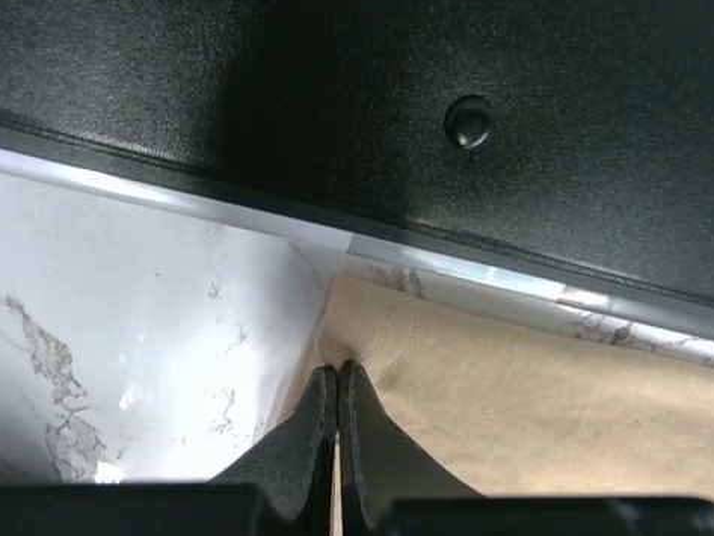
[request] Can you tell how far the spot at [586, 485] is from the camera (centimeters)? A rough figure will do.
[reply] 18 centimetres
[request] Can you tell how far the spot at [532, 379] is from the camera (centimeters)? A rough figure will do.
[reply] 17 centimetres
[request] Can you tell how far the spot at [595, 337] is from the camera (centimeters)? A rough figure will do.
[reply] 17 centimetres
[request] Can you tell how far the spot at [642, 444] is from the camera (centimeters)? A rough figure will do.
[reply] 18 centimetres
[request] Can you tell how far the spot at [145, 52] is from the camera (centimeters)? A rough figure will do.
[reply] 8 centimetres
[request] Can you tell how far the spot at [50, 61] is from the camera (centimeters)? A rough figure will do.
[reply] 8 centimetres
